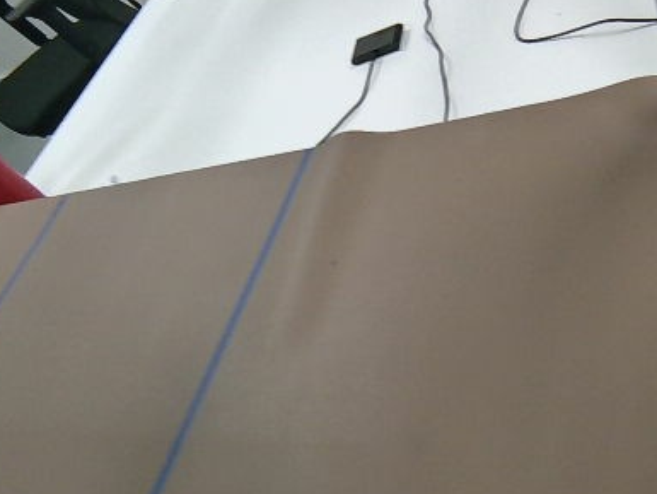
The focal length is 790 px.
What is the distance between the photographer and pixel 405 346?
22.56 inches

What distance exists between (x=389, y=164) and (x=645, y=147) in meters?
0.233

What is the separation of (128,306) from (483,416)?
427 mm

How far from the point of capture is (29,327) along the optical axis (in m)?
0.881

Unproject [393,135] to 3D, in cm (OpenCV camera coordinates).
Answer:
(6.1, -10.4, 73.9)

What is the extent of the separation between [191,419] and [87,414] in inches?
5.27

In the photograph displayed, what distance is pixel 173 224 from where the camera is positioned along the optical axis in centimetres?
85.3

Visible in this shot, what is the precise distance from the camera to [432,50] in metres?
0.996

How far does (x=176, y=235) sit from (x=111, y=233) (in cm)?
11.6

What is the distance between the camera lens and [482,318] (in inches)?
21.65

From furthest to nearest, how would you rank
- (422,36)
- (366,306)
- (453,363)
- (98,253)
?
(422,36)
(98,253)
(366,306)
(453,363)

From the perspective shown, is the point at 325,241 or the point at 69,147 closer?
the point at 325,241

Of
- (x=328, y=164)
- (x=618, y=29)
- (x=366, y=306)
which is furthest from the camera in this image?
(x=618, y=29)

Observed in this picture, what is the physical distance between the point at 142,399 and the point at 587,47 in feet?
1.900

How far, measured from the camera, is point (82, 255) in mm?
918

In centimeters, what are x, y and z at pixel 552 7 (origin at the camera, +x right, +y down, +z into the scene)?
(26.3, -28.2, 91.6)

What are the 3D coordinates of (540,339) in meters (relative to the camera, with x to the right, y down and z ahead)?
(0.140, 0.061, 0.512)

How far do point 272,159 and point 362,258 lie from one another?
217 millimetres

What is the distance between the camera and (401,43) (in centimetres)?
104.5

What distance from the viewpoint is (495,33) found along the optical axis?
3.097 ft

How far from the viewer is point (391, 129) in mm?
939

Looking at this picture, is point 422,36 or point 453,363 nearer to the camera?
point 453,363
